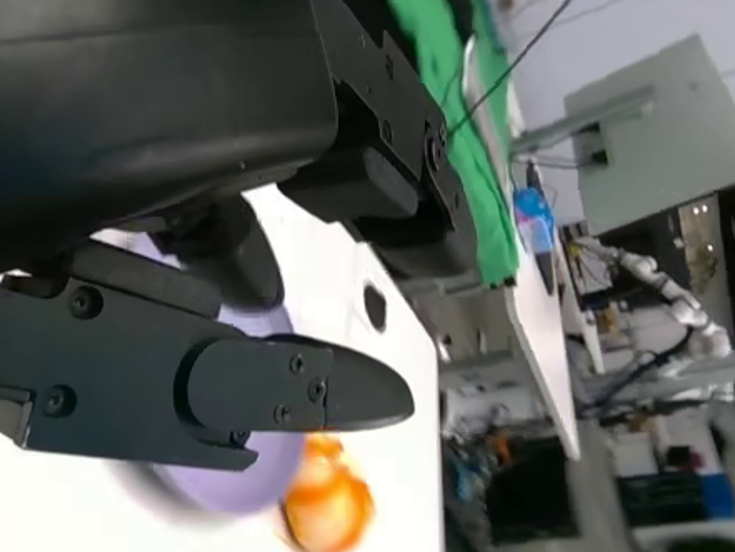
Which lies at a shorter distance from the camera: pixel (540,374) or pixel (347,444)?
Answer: pixel (347,444)
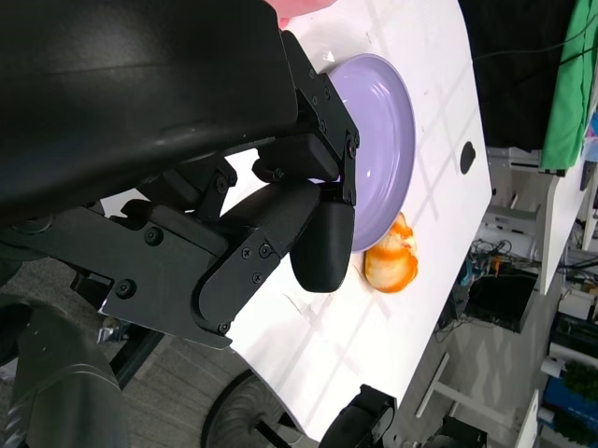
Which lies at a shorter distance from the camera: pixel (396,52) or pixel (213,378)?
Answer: pixel (396,52)
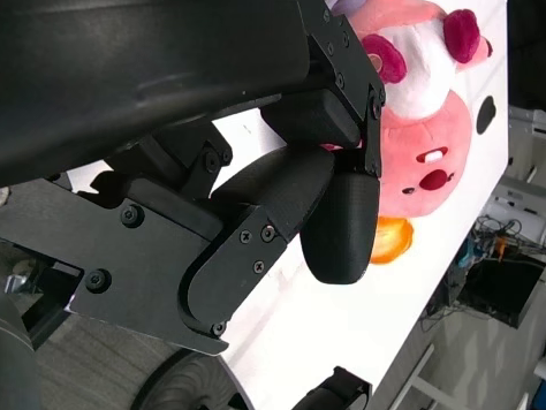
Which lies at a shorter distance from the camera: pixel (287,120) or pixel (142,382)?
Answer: pixel (287,120)
